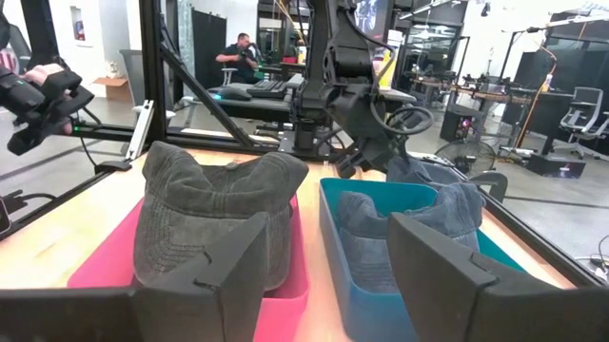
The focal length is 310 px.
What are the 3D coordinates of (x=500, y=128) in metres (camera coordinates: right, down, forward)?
(2.335, -0.522, 3.638)

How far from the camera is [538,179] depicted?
11.151 feet

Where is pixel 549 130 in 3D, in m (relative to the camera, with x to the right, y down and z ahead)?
(2.986, -0.509, 3.705)

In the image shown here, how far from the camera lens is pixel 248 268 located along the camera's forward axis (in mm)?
76

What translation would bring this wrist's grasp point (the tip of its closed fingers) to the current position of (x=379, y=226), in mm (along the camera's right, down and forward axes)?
(80, 47, 263)

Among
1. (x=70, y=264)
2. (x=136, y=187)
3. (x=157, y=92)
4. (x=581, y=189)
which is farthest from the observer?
(x=581, y=189)

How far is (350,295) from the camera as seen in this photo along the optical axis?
0.880ft

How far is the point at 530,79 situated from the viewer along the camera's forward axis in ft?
11.940

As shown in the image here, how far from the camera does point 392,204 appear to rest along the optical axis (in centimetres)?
50.8

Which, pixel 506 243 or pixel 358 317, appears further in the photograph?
pixel 506 243

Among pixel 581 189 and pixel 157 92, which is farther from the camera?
pixel 581 189

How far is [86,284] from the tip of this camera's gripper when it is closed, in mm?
260

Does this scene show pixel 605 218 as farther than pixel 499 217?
Yes

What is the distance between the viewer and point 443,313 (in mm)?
73

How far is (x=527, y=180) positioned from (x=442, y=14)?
257.1 cm

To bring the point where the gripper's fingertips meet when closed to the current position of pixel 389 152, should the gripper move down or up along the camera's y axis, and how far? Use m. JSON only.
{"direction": "up", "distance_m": 0.052}

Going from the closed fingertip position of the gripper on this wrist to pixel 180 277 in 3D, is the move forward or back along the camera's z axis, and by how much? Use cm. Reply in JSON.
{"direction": "back", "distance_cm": 4.8}

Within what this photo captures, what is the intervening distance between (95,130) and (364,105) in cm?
69.2

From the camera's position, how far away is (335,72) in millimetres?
495

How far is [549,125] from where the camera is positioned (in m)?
3.685

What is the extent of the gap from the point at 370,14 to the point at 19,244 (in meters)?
1.080

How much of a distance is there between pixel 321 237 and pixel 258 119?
0.711m

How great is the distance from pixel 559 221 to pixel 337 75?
292.0cm

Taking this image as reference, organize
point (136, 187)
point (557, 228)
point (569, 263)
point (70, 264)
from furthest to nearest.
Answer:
point (557, 228) > point (136, 187) > point (569, 263) > point (70, 264)

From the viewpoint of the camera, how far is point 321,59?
0.675 metres

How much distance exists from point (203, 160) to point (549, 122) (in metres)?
4.396

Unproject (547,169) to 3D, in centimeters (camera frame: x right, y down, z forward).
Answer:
(281.4, -3.3, 352.0)
